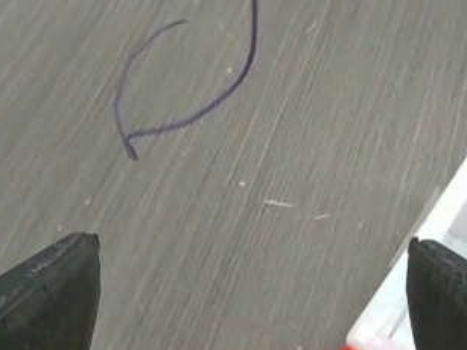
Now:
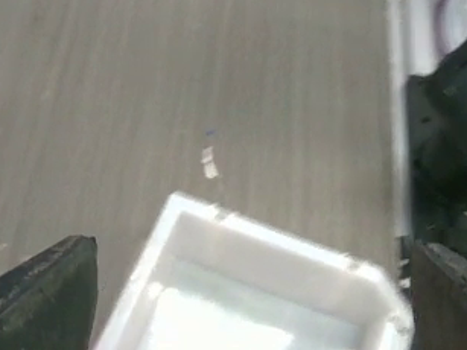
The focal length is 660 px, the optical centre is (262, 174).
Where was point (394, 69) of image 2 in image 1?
out of view
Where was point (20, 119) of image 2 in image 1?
[282, 48]
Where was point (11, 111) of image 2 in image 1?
[272, 38]
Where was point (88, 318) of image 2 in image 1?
on the gripper
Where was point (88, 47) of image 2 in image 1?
out of view
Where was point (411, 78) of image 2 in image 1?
out of view
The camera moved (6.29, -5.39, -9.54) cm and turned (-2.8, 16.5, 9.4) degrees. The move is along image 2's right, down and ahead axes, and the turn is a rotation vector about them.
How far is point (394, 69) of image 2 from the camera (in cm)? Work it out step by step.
Same point in image 1: out of view, so can't triangulate
Depth by eye ≈ 60.2 cm
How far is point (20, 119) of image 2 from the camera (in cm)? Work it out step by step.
Same point in image 1: (282, 48)
Lens distortion: small
Without the rotation = (282, 48) rotated by (2.8, -16.5, -9.4) degrees = (63, 23)
Shift in y = 23 − 119 = -96 px
Pixels from centre = 23 − 174 = -151 px
Depth = (focal length × move down − pixels from centre × move ahead) / shift = (660 × (-5.39) − (-151) × (-9.54)) / (-96) = (-3557.4 − 1440.54) / (-96) = -4997.94 / (-96) = 52.1 cm
